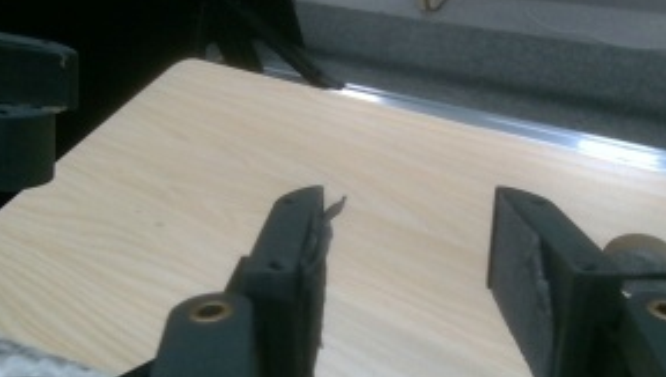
Operator: What's the camera's distance to the spot at pixel <366, 276> in centimeters? Reply in plain English.
Robot: The depth of the spot at pixel <366, 276> is 36.3 cm.
Operator: What's nearer the camera in this picture, the spot at pixel <204, 21> or the spot at pixel <86, 17>? Reply in plain English.
Robot: Checking the spot at pixel <204, 21> against the spot at pixel <86, 17>, the one with less depth is the spot at pixel <86, 17>.
Operator: The spot at pixel <551, 128> is how far from the camera in centimeters? Reply in plain English.
Robot: Looking through the camera, the spot at pixel <551, 128> is about 124.8 cm away.
